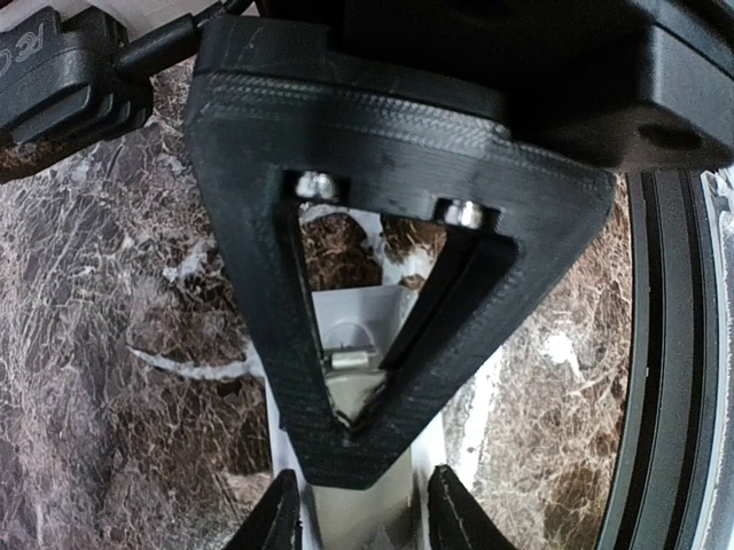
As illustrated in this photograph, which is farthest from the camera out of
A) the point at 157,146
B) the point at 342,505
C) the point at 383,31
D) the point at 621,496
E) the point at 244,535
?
the point at 157,146

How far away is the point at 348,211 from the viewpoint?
14.0 cm

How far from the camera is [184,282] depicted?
13.0 cm

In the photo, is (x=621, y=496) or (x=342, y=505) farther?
(x=621, y=496)

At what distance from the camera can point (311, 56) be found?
43mm

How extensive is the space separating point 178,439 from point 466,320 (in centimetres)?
10.3

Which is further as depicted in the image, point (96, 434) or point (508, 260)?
point (96, 434)

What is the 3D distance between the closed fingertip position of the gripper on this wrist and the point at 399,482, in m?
0.009

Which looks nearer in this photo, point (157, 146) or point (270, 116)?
point (270, 116)

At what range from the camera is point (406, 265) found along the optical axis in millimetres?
134

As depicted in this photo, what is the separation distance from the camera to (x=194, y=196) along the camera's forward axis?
0.463ft

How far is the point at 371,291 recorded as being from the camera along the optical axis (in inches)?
4.39

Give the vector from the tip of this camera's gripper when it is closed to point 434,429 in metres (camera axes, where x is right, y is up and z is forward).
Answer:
(0.022, 0.006, 0.024)

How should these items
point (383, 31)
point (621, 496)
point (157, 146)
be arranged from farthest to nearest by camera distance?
point (157, 146)
point (621, 496)
point (383, 31)

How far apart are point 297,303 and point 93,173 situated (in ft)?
0.48

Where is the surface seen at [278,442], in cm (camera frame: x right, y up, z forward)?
(-2.3, -4.8, 10.4)

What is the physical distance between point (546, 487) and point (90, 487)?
16.1cm

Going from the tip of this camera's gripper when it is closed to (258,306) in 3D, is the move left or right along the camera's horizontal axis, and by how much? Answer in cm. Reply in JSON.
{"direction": "left", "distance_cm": 1.8}

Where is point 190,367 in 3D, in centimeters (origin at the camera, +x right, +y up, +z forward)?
(-5.6, -3.0, 12.1)

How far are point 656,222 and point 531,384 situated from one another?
0.335 ft

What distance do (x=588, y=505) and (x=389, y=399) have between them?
10.3 centimetres

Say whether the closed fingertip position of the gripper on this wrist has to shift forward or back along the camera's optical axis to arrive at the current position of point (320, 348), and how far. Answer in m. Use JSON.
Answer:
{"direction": "back", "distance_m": 0.019}

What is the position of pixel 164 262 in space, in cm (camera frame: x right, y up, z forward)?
(-7.1, 0.5, 13.2)

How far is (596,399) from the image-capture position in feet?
0.39

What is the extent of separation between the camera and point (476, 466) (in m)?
0.11

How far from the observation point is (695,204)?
0.15 meters
